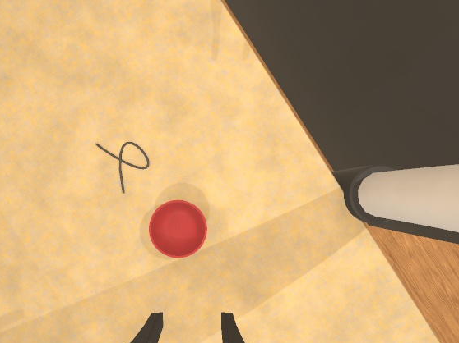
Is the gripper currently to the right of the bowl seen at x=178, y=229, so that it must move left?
yep
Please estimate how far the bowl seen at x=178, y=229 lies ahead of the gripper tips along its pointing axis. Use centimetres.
26.9 centimetres
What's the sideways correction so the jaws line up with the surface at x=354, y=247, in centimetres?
right: 23.5 centimetres
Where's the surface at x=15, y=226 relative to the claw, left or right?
left
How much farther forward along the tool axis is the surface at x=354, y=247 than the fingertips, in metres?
0.274 metres
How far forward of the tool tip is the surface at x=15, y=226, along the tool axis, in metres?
0.272 metres
